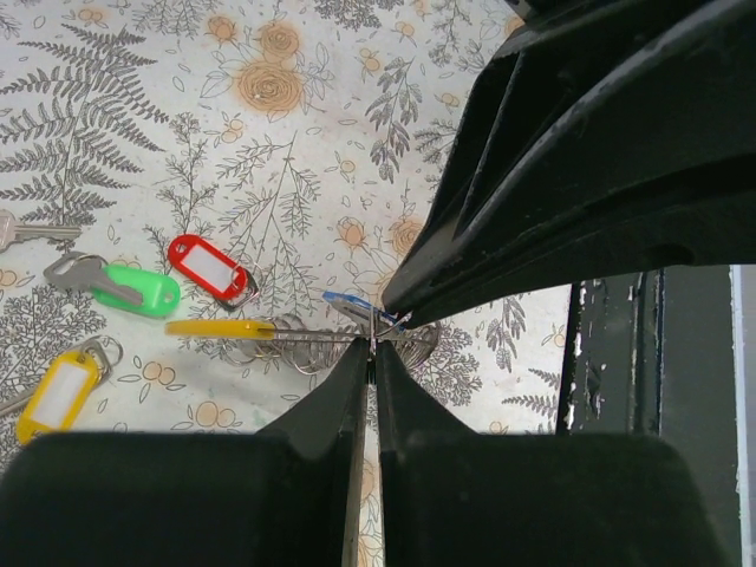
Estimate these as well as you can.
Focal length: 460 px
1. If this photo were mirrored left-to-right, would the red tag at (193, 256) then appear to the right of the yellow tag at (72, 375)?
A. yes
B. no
B.
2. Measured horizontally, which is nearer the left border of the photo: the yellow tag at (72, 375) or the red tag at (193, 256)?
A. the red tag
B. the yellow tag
B.
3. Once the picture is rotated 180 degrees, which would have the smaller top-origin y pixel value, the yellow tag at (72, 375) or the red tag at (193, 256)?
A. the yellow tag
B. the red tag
A.
